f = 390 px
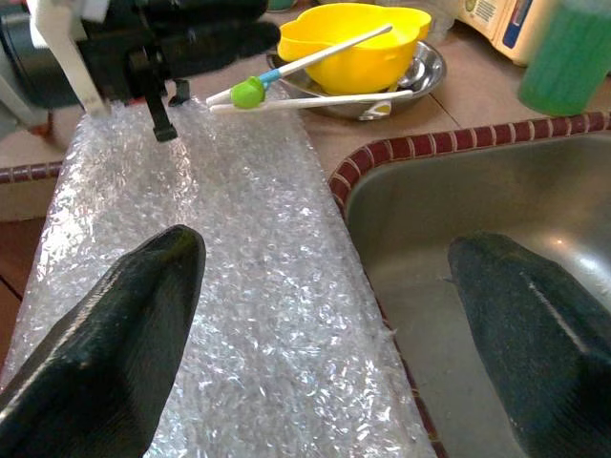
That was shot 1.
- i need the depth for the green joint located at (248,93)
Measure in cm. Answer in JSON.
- {"value_cm": 28.7}
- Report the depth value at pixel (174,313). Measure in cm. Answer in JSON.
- {"value_cm": 7.7}
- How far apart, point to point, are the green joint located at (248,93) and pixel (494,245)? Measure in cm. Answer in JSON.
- {"value_cm": 24.2}
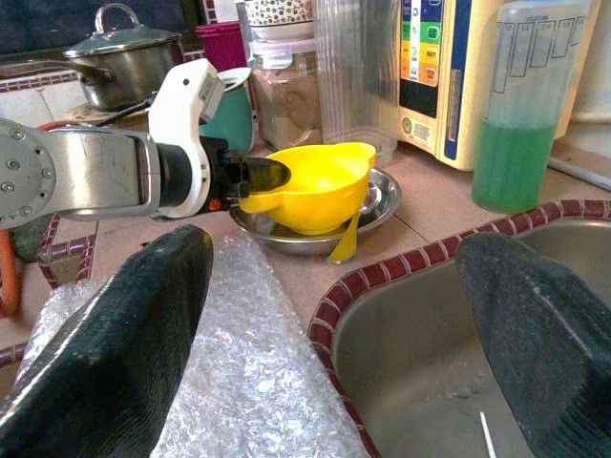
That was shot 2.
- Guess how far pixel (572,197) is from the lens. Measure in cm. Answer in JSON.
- {"value_cm": 37.1}
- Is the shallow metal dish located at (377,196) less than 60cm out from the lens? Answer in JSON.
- {"value": true}
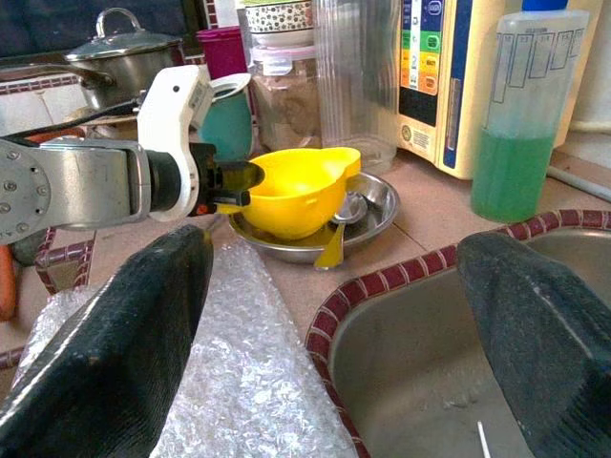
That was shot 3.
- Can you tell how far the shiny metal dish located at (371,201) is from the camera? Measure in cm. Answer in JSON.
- {"value_cm": 38.3}
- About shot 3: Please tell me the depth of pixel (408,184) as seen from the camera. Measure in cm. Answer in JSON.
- {"value_cm": 43.5}
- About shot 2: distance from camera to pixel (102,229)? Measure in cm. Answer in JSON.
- {"value_cm": 42.1}
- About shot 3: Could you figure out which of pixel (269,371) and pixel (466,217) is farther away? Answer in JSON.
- {"value": "pixel (466,217)"}
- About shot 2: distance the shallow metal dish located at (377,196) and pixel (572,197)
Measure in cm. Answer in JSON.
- {"value_cm": 19.1}
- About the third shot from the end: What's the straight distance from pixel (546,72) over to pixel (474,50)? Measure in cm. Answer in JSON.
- {"value_cm": 11.8}
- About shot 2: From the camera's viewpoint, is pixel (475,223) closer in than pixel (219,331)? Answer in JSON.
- {"value": false}
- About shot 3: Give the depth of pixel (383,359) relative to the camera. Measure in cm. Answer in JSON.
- {"value_cm": 33.5}
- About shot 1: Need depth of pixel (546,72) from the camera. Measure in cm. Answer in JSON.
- {"value_cm": 32.7}
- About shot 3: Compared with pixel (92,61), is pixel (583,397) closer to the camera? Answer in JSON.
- {"value": true}
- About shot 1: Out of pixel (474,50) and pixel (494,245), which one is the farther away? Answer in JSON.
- {"value": "pixel (474,50)"}
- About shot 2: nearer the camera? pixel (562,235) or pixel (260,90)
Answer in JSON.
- {"value": "pixel (562,235)"}
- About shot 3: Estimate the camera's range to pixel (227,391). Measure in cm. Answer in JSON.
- {"value_cm": 21.3}
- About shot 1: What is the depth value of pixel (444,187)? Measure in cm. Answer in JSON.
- {"value_cm": 34.5}
